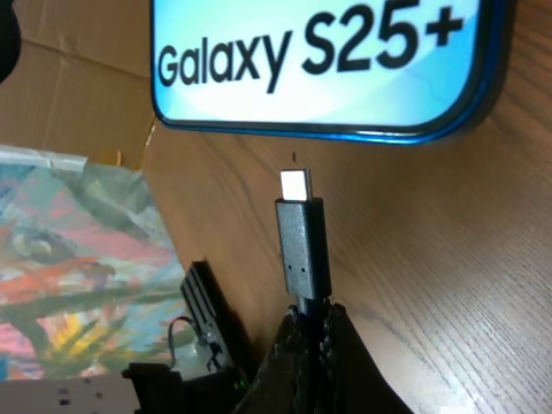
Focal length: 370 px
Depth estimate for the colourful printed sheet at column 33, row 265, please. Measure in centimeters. 91.2 cm
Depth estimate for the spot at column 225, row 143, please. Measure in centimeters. 57.3 cm
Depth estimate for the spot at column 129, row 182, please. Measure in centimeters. 88.2 cm
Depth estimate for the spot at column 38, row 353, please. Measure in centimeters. 111.0 cm
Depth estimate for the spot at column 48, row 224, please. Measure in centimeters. 85.9 cm
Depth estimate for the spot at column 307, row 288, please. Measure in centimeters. 8.7 cm
